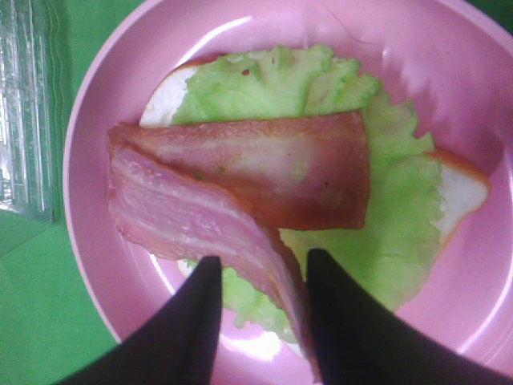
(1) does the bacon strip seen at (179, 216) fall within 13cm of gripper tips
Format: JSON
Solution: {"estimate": true}
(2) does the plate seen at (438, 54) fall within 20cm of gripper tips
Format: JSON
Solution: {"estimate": true}
